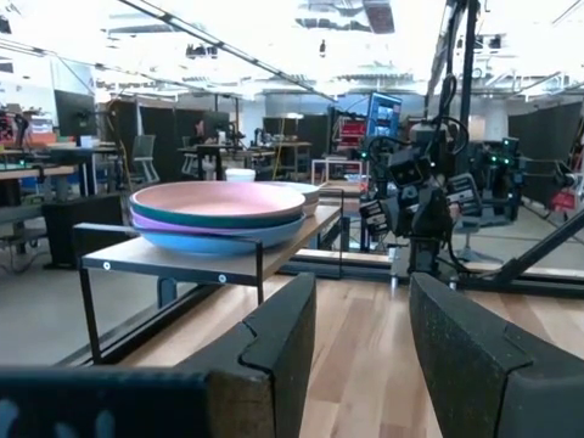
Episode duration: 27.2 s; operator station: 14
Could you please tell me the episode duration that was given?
The episode duration given was 27.2 s.
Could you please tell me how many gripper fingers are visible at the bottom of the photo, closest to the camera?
Two fingers
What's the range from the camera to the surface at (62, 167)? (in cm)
364.6
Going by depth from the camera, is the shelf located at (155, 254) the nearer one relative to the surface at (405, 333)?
Yep.
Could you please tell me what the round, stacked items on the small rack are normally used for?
They are normally used for serving or holding food.
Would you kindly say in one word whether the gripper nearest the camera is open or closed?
Open
